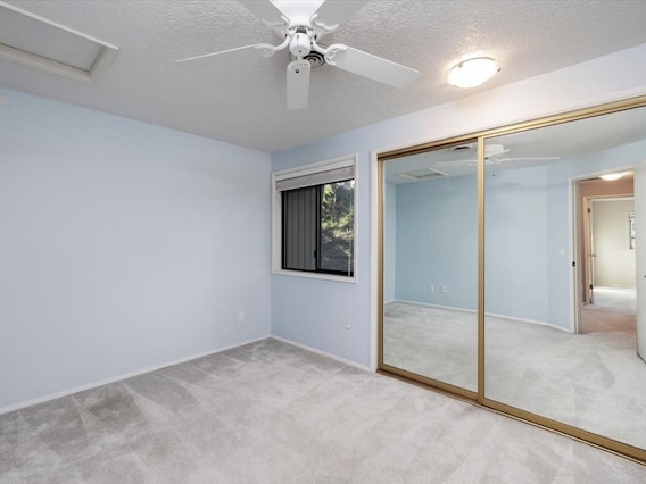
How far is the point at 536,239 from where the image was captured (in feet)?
14.7

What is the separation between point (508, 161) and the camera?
4.01 meters

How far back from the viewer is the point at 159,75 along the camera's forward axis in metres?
2.06

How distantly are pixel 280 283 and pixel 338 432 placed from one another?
2.16 metres

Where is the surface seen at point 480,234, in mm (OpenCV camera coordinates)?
(1251, -58, 2539)

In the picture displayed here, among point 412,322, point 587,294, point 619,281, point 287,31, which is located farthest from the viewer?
point 412,322

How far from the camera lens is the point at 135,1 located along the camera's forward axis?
4.60 feet

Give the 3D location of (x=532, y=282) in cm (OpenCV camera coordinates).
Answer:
(295, 57, 453)

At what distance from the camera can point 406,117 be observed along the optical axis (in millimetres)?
2837

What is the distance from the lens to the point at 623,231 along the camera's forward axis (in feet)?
9.52

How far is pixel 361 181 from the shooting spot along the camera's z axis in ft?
10.2

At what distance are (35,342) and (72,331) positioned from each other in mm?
234

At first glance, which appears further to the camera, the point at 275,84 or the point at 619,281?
the point at 619,281

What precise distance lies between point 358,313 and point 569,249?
3043 millimetres

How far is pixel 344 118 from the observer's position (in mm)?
2892

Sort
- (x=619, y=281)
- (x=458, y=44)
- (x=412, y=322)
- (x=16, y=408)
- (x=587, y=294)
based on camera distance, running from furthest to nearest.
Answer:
(x=412, y=322) → (x=587, y=294) → (x=619, y=281) → (x=16, y=408) → (x=458, y=44)

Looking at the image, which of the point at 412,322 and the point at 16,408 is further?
the point at 412,322

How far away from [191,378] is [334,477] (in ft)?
5.57

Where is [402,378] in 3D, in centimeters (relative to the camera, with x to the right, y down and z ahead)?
(71, 126, 287)

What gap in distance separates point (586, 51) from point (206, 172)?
10.6 ft

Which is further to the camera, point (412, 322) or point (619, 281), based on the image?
point (412, 322)

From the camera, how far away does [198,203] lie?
3.32 m

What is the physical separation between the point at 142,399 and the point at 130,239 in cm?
141
